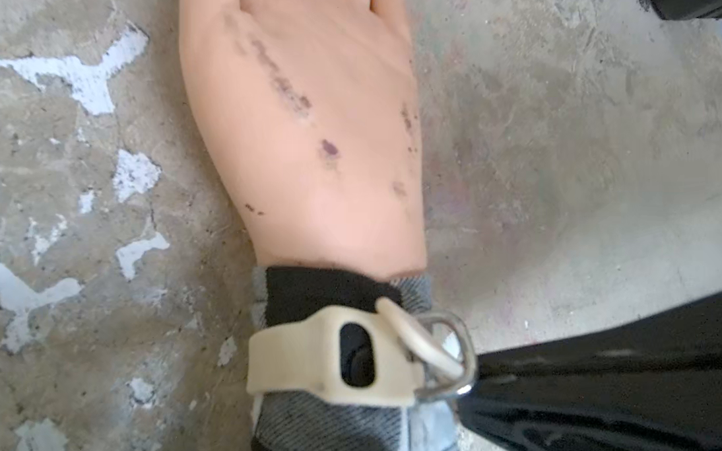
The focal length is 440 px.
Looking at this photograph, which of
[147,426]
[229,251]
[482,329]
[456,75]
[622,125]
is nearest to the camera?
[147,426]

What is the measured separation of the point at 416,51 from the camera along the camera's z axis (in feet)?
0.709

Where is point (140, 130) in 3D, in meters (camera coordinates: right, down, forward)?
(-0.071, -0.028, 0.133)

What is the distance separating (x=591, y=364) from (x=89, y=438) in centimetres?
12.5

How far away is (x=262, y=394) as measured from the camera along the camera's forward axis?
0.107 m

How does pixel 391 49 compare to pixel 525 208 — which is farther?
pixel 525 208

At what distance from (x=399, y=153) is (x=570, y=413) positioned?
0.250 feet

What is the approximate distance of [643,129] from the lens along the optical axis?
336 mm

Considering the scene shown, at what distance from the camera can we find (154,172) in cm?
13.3

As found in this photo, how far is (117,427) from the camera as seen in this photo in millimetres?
114

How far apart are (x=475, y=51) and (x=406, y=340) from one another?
0.599ft

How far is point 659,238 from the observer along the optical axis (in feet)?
1.038

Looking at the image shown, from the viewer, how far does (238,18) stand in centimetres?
11.7

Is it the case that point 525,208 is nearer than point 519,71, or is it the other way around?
point 525,208

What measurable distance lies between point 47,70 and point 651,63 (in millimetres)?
395

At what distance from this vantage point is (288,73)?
11.9 cm

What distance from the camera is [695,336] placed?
0.320ft

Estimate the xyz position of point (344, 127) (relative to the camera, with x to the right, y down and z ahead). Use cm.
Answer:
(-0.5, -2.6, 12.5)

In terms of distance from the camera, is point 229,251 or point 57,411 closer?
point 57,411

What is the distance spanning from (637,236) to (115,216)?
0.298 metres

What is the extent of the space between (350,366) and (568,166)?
0.215 metres

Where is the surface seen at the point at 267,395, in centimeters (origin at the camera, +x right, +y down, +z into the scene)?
(-2.3, 3.9, 10.5)

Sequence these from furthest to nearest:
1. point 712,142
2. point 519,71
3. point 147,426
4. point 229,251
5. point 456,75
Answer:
point 712,142 → point 519,71 → point 456,75 → point 229,251 → point 147,426
